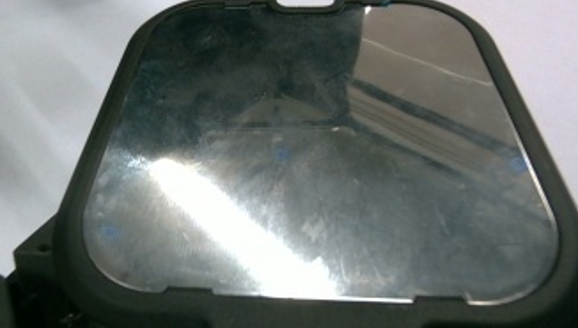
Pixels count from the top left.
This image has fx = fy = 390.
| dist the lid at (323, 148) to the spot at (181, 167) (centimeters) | 2.9 |
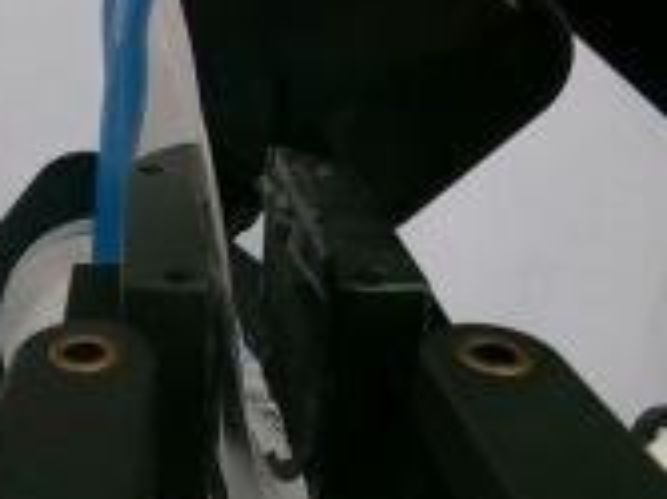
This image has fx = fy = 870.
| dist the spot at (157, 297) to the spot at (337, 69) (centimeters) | 11.6 |
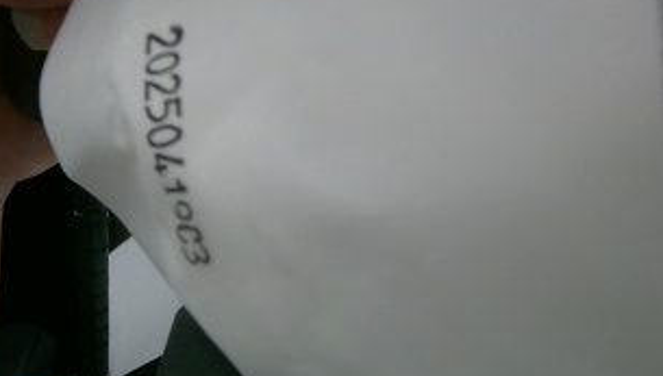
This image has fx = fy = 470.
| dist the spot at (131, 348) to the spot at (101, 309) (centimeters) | 3.3 |
